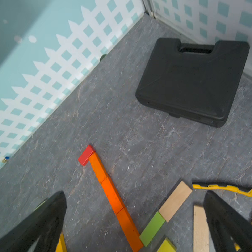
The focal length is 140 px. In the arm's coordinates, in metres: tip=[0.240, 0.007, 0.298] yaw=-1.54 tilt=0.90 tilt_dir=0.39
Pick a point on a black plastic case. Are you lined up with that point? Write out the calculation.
Black plastic case: pixel (192, 80)
Where the gripper would land if lowered straight down: (183, 186)
Offset right in the image ≈ 0.052 m
Offset up in the image ≈ 0.226 m
Image right, in the arm's axes = (cos(yaw), sin(yaw)) = (cos(-1.54), sin(-1.54)) = (0.031, -1.000)
Image up, in the arm's axes = (-sin(yaw), cos(yaw)) = (1.000, 0.031)
Move = offset right × image right + offset up × image up = 0.052 × (0.031, -1.000) + 0.226 × (1.000, 0.031) = (0.228, -0.045) m
Goal = tip + move = (0.240, 0.007) + (0.228, -0.045) = (0.468, -0.038) m
Length of the move = √(0.228² + (-0.045)²) = 0.232 m
Lined up (within 0.02 m)? 0.232 ≥ 0.02, so no
